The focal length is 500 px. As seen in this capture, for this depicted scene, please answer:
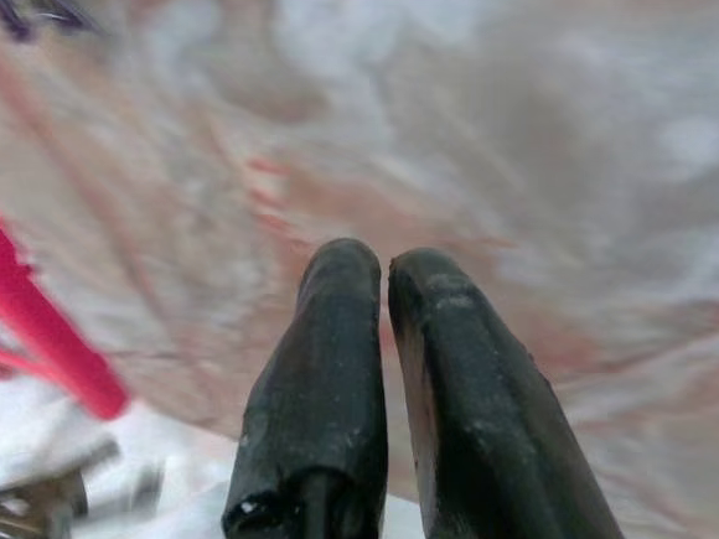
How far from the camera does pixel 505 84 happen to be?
0.635 ft

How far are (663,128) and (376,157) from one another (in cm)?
12.1

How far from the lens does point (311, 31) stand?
21.2cm

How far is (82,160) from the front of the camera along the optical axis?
0.35 metres

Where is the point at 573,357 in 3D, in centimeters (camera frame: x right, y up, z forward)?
(12.1, -5.0, 28.2)

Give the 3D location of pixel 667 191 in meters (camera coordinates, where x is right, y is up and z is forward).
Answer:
(0.122, 0.031, 0.195)

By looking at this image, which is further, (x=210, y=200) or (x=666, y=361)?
(x=210, y=200)

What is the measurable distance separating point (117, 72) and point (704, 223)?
291mm

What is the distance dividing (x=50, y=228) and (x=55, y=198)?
52 mm

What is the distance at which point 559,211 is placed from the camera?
0.728 feet

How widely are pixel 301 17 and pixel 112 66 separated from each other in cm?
12.0

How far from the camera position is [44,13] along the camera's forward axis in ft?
0.77

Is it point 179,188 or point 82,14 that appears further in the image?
point 179,188

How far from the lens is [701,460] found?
0.978 ft

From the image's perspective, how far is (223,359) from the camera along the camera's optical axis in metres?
0.48

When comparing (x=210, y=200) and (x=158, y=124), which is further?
(x=210, y=200)

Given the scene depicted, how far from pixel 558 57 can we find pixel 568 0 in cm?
1.9

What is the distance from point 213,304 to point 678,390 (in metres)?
0.33

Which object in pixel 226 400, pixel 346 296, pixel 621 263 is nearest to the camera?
pixel 346 296

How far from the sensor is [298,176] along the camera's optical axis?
27.4 centimetres

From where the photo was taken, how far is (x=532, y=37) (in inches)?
7.01

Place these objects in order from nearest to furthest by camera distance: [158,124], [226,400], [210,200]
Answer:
[158,124]
[210,200]
[226,400]

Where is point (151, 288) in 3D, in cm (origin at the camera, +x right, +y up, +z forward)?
(-18.3, -1.6, 44.2)
